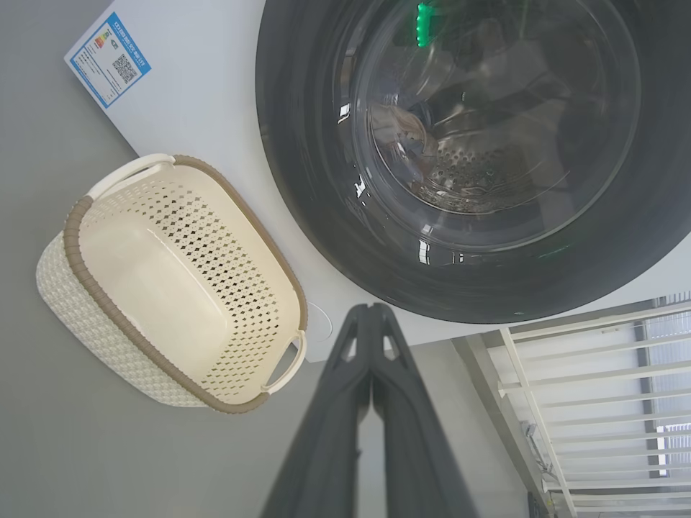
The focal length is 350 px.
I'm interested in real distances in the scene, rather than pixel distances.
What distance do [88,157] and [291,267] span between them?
0.986 feet

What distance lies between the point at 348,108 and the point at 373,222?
136 mm

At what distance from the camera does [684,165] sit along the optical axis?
0.291 metres

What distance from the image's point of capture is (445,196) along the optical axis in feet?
1.485

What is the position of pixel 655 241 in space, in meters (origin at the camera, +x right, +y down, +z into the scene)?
(0.325, -0.018, 0.331)

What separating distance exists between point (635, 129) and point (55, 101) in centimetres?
67.1

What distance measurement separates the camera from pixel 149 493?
42.0 cm

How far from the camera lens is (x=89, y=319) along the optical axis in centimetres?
35.0

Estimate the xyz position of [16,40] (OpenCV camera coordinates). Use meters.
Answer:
(-0.399, -0.264, 0.426)

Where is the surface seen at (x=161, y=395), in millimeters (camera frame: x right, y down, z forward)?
(-205, 153, 412)

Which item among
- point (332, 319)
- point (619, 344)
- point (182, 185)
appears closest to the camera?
point (182, 185)

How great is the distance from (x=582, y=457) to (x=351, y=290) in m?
1.786

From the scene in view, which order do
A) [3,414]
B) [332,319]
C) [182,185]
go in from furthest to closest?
[332,319] > [182,185] > [3,414]

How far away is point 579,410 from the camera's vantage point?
4.944 ft

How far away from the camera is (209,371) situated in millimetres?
512

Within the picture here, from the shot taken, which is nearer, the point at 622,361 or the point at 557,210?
the point at 557,210

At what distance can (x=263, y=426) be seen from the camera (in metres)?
0.590

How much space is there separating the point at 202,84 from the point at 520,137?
377 mm

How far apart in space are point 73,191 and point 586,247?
613mm

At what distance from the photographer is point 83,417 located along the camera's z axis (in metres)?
0.390

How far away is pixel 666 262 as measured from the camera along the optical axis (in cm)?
37.7

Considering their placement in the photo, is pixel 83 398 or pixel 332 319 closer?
pixel 83 398
